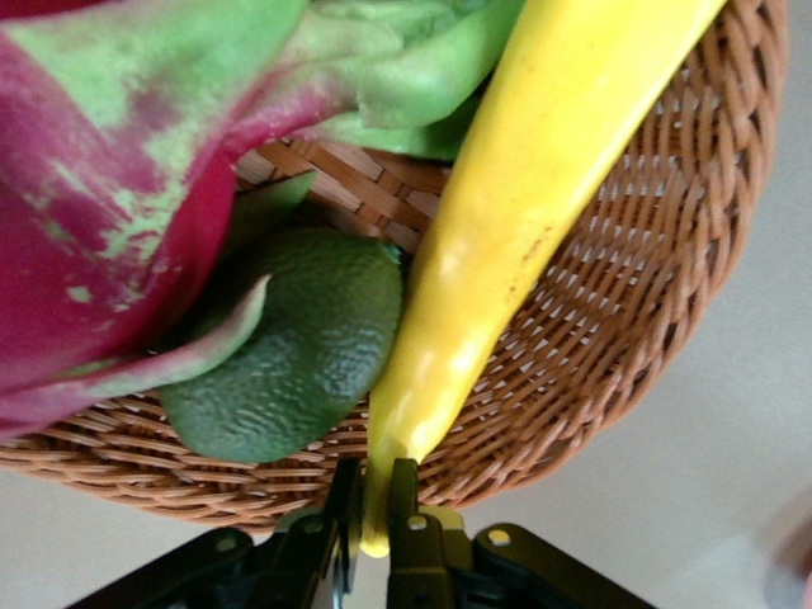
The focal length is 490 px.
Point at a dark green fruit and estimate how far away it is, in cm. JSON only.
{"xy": [314, 355], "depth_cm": 14.0}
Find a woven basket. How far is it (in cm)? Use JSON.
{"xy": [622, 297], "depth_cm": 15.9}
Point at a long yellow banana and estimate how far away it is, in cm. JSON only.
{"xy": [585, 69], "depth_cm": 10.2}
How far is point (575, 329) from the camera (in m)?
0.173
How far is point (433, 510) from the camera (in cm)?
13.2
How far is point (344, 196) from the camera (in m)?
0.177
